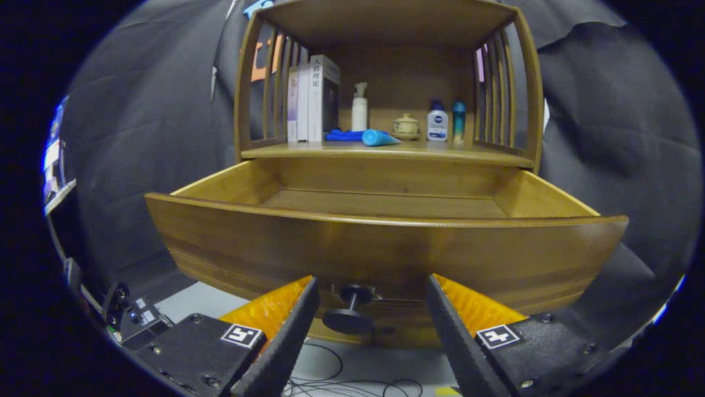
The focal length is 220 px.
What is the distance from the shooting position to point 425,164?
0.419 meters

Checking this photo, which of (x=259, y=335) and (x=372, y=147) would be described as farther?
(x=372, y=147)

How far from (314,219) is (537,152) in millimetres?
374

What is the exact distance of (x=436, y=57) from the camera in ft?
1.727

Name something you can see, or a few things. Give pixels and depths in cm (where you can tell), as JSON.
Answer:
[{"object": "countertop", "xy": [481, 154]}, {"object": "tube", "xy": [380, 138], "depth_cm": 40.3}]

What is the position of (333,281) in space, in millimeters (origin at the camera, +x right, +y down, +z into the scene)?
(-15, 70, 154)

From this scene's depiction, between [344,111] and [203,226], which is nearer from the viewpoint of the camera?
[203,226]

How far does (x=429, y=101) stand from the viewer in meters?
0.591

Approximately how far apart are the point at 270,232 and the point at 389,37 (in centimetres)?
68.5

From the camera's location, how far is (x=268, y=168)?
1.481 ft

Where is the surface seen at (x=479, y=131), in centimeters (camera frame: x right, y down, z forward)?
(37.6, -22.9, 56.2)

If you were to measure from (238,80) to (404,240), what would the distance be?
449 millimetres

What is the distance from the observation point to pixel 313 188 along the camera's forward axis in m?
0.501

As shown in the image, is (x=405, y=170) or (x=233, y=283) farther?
(x=405, y=170)

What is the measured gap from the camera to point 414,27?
398 mm

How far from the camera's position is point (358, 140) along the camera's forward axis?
21.13 inches

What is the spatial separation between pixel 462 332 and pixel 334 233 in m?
0.097

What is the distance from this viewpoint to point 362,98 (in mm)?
588
